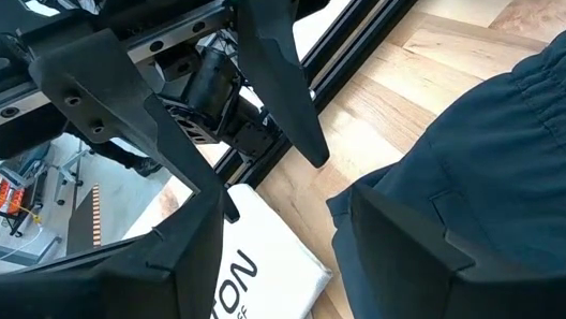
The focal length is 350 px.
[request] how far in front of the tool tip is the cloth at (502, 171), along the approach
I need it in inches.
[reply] about 2.9 inches
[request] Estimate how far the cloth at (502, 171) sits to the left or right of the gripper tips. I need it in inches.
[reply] right 4.6 inches
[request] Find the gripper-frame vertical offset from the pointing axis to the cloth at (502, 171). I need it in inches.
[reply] down 0.9 inches
